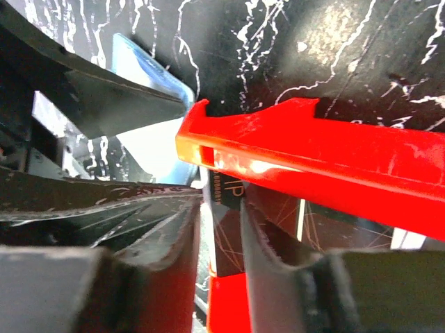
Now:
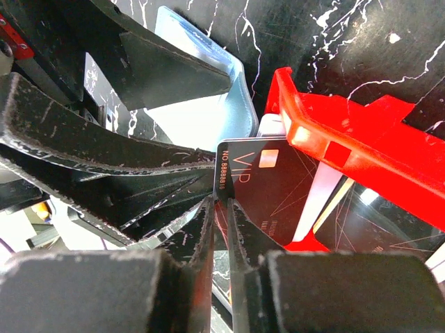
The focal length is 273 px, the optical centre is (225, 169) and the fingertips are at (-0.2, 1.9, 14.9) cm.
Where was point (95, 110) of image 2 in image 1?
[53, 143]
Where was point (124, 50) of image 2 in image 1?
[72, 86]
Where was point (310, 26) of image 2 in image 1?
[233, 41]
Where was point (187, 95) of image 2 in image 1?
[144, 121]
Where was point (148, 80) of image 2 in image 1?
[102, 111]
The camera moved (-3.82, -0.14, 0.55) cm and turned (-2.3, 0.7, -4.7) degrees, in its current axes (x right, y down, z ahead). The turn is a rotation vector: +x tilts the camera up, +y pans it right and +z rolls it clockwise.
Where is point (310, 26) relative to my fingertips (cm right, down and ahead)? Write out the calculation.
Match in image 1: (233, 41)
Lens distortion: small
Without the rotation = (233, 41) rotated by (2.3, -0.7, 4.7) degrees = (241, 28)
Disparity in x = 241 - 310 = -69 px
Pixels from centre = 241 - 225 = 16 px
Depth = (focal length × move right - pixels from centre × move ahead) / disparity = (273 × (-3.82) - 16 × 0.55) / (-69) = (-1042.86 - 8.8) / (-69) = -1051.66 / (-69) = 15.2 cm
Right of the camera ≈ 4.8 cm
Down from the camera ≈ -8.1 cm
From the fingertips = (right, down, depth) - fingertips = (4.8, -8.1, 15.2) - (-0.2, 1.9, 14.9) = (5.0, -10.0, 0.3) cm
Would closing now pinch that exact spot? no
